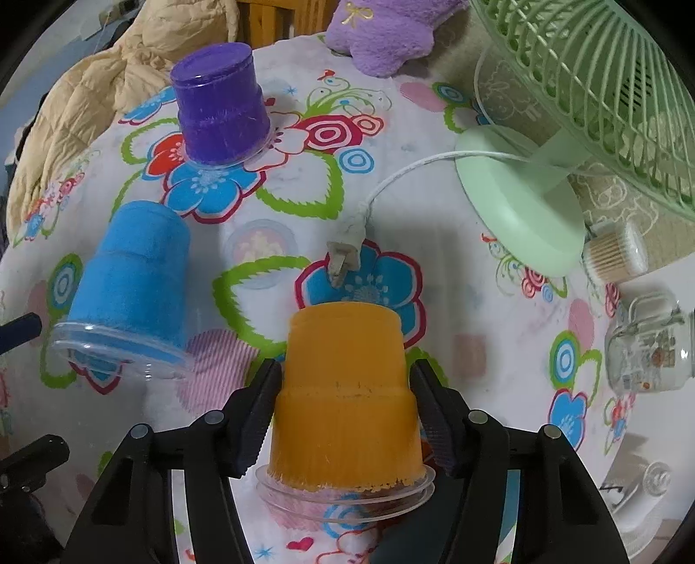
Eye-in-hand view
need distance the spot at pixel [169, 345] to the spot at pixel [246, 147]
Report lengths in metres. A rough figure will do.
Answer: 0.14
How distant is the spot at pixel [325, 293] from the spot at pixel [536, 237], in metres? A rough figure will do.
Answer: 0.18
Could you estimate how far the spot at pixel [169, 345] is from the camera, in metres? A rough figure will do.
Answer: 0.09
Tell me the distance from the viewpoint to the spot at pixel [325, 293]. Report lengths in metres. A rough figure will do.
Answer: 0.15
In three-dimensional space, how far apart are the spot at pixel [325, 468] and the spot at pixel [312, 347], in metres? A rough figure will do.
Answer: 0.04
Find the distance between the spot at pixel [312, 347] and the camera. Report lengths in metres. A rough figure will do.
Answer: 0.10
I'm checking: the spot at pixel [536, 237] further than 0.4m from the camera?
Answer: no
The spot at pixel [348, 497] is it farther from camera than the spot at pixel [246, 147]?
Answer: no
